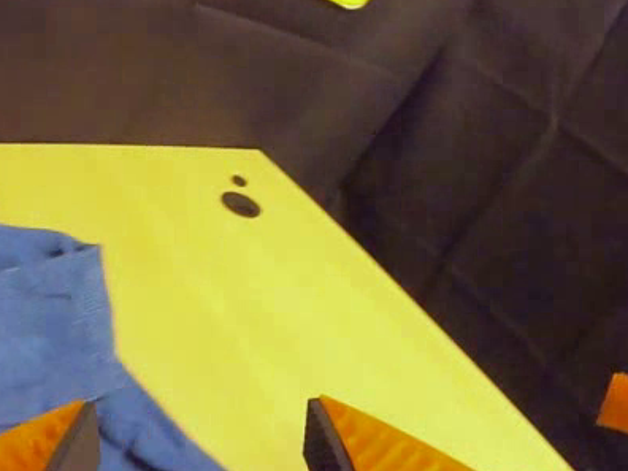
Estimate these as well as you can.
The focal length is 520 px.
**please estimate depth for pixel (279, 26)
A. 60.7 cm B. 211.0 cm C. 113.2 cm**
A

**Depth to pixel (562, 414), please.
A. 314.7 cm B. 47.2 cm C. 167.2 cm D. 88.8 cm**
D

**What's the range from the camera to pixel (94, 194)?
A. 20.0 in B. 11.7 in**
A

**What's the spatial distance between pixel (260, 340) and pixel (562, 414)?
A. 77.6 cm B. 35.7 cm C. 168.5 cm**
A

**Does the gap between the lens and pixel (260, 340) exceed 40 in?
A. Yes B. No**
B

